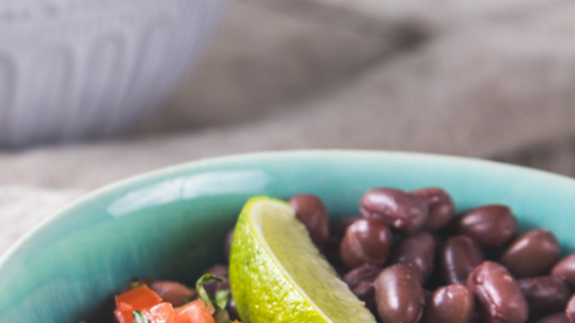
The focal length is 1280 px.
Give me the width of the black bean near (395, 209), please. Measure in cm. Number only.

0.8

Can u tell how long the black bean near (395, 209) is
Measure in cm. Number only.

1.5

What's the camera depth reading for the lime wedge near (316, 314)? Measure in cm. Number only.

25.9

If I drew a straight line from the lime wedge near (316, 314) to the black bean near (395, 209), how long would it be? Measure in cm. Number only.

3.6

